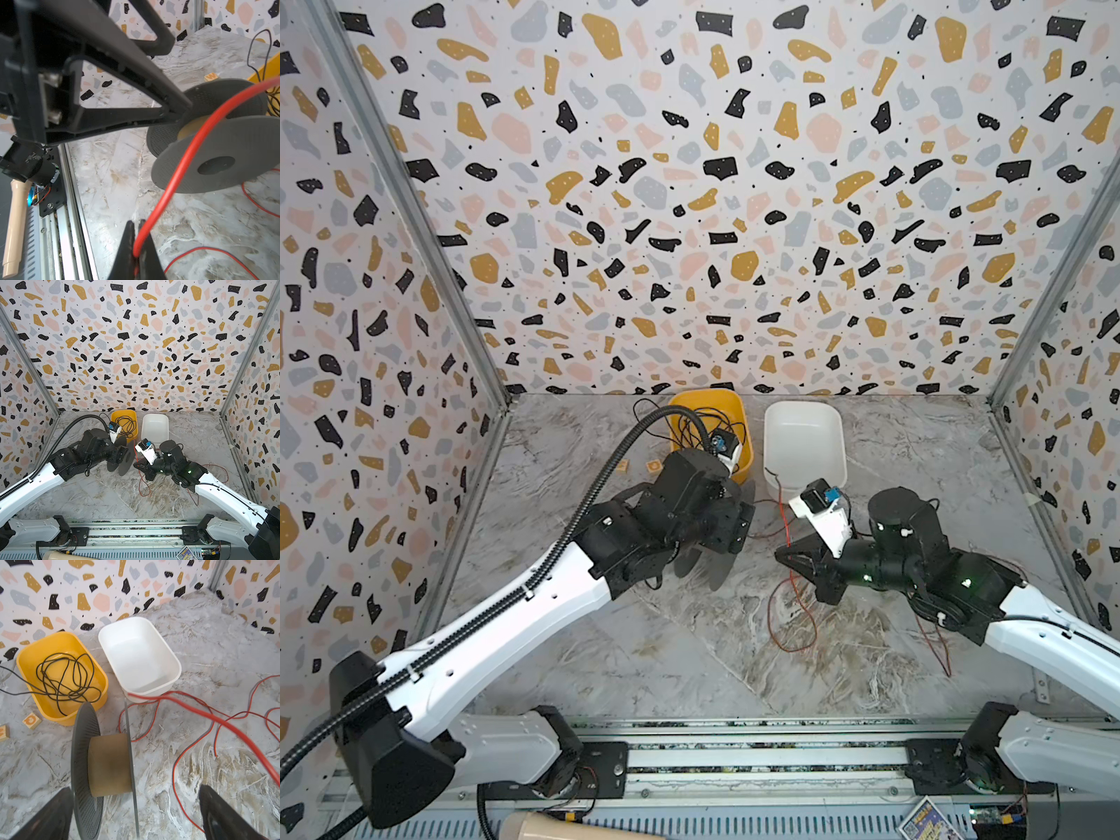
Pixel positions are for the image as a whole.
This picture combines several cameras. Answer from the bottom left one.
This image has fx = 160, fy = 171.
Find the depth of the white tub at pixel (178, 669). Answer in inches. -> 15.9 in
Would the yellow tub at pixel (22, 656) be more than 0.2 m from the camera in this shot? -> yes
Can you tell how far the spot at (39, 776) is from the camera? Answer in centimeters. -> 33.2 cm
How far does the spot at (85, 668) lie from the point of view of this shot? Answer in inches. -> 18.3 in
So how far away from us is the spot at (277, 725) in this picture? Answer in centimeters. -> 40.9 cm
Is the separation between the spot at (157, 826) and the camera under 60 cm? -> yes
